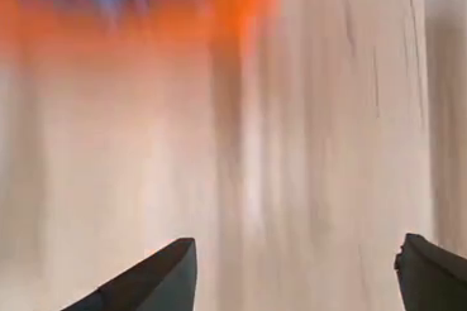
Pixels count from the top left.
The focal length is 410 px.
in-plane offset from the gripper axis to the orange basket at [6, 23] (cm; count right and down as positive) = (-14.5, -6.0)
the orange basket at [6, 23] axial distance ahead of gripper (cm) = 13.2
